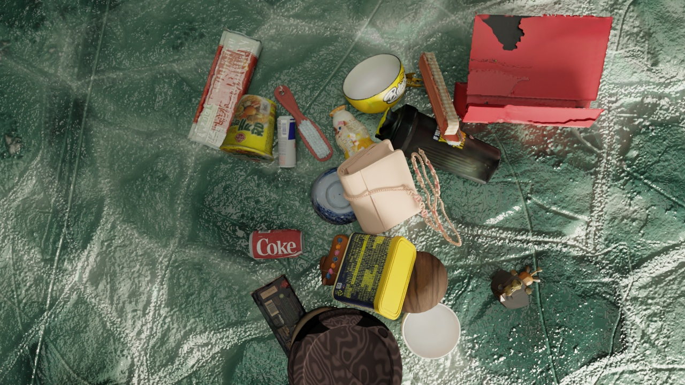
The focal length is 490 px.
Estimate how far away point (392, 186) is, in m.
0.759
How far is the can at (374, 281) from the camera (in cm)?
86.5
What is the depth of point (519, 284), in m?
0.866
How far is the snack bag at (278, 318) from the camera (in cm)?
92.9
